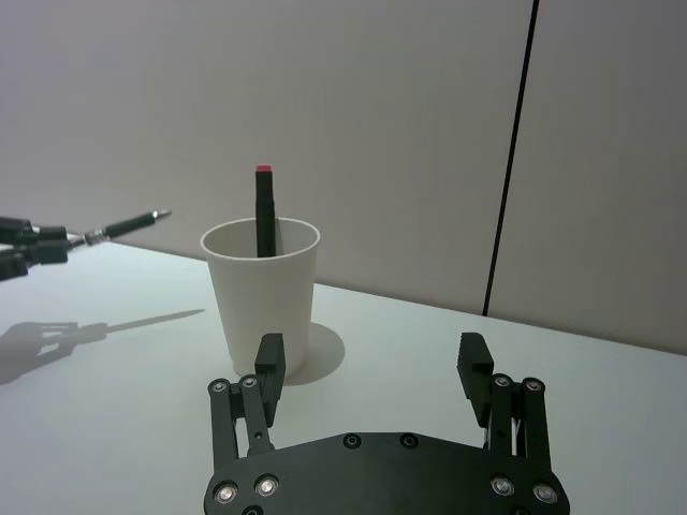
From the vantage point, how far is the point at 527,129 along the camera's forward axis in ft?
1.171

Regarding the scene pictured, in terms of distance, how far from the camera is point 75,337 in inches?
15.17

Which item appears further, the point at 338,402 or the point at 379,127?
the point at 379,127

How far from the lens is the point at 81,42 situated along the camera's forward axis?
19.34 inches

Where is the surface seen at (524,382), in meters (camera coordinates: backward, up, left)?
(-0.147, -0.044, -0.063)

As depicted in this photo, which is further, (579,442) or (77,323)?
(77,323)

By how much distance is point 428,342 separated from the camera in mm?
385

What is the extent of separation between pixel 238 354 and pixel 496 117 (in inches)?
11.46

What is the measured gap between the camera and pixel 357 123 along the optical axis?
0.409 meters

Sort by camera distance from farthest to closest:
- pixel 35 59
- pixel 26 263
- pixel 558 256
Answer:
1. pixel 35 59
2. pixel 558 256
3. pixel 26 263

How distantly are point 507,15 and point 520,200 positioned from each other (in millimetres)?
152

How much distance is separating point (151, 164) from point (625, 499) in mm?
556

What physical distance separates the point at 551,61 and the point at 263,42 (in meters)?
0.263

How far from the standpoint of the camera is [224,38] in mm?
425

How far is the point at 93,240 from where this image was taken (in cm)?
34.7

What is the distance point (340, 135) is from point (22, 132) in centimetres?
48.2

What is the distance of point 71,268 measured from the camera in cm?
51.8

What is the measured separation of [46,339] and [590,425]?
1.503ft

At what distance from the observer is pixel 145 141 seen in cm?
51.3

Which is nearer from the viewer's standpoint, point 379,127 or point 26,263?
point 26,263

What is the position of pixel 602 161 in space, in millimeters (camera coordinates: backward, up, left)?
(-345, 80, -212)

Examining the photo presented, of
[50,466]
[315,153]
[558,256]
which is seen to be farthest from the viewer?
[315,153]

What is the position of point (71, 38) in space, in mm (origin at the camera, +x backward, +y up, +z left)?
(-494, 260, 324)
